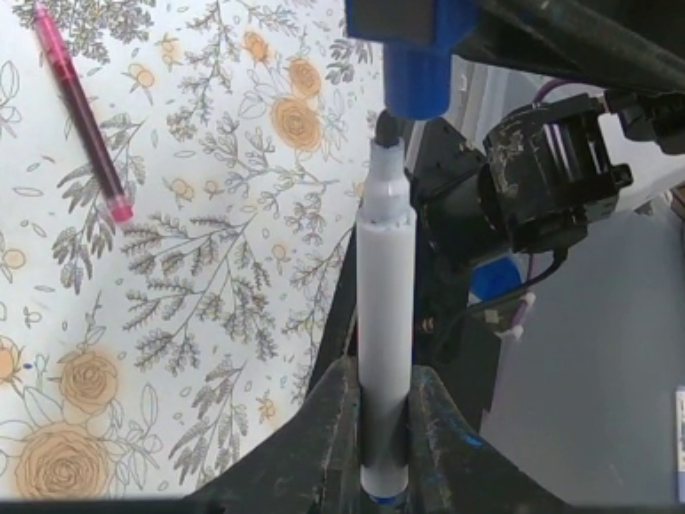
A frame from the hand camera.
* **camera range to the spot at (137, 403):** 33.7 cm
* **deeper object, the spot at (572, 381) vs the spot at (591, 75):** the spot at (572, 381)
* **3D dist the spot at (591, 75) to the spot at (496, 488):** 7.3 cm
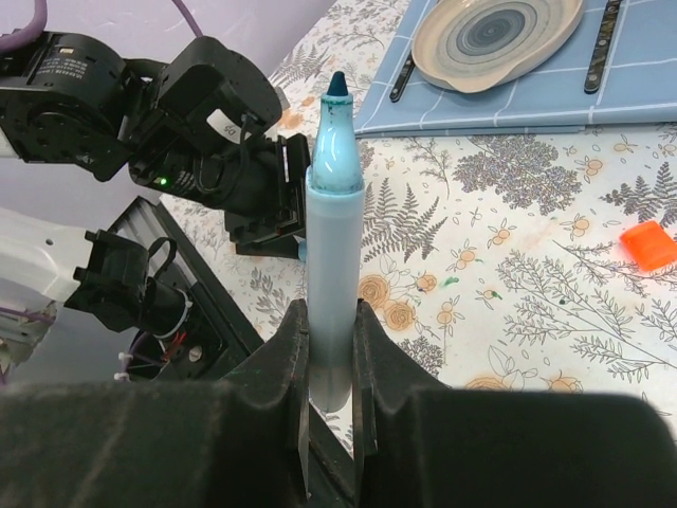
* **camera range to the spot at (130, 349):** 56.2 cm
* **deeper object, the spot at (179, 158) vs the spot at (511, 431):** the spot at (179, 158)
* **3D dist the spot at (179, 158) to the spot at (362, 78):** 36.0 cm
